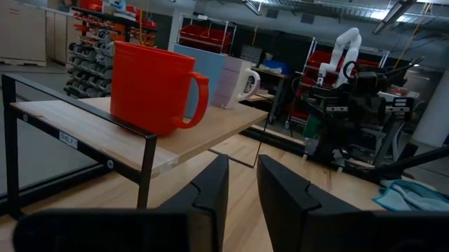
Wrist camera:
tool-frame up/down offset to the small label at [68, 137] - down by 0.025 meters
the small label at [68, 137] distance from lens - 0.212 meters
